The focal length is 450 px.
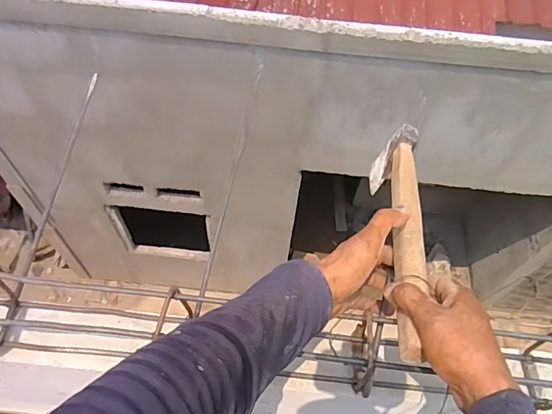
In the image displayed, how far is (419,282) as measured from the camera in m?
0.448

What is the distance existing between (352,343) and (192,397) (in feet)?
0.987

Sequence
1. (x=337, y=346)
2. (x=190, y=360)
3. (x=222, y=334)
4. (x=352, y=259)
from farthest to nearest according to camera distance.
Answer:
(x=337, y=346) > (x=352, y=259) > (x=222, y=334) > (x=190, y=360)

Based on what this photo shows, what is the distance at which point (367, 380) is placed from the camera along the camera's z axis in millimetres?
478

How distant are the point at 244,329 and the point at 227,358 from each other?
3.2 centimetres

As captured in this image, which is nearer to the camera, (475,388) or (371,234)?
(475,388)

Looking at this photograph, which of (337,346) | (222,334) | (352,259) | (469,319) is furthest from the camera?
(337,346)

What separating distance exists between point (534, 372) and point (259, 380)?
0.384 metres

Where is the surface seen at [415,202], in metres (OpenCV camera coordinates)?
(0.162, -0.005, 0.529)

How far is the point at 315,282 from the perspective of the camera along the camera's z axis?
0.422m

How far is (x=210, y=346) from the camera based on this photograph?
0.329 m

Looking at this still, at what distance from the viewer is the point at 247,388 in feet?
1.131

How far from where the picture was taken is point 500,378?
1.151 ft

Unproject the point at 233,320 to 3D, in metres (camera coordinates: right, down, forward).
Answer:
(-0.034, 0.089, 0.357)

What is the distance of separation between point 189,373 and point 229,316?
0.067m

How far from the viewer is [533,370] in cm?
55.1

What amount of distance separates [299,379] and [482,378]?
23.1cm

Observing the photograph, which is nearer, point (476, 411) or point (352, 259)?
point (476, 411)

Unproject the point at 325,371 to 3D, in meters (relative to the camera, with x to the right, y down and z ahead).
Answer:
(0.058, 0.192, 0.527)

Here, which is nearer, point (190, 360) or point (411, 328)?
point (190, 360)

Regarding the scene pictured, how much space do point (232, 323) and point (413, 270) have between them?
20.0 centimetres

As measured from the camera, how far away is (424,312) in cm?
40.2

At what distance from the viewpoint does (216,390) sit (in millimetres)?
313
